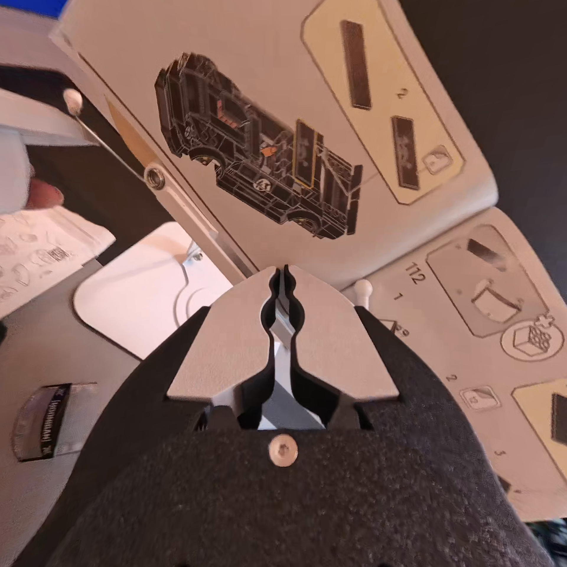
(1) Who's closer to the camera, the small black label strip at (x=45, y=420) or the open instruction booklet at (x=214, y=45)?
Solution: The open instruction booklet is closer.
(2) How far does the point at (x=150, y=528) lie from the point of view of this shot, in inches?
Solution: Roughly 1.6 in.
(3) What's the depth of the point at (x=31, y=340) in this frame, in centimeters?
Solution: Close to 18.8 cm.
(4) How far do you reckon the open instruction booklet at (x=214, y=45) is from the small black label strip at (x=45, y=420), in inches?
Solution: That's roughly 10.0 in.
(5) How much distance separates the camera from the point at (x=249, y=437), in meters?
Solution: 0.052 m, roughly.
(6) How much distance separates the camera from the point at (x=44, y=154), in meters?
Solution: The camera is 0.244 m from the point at (x=44, y=154).
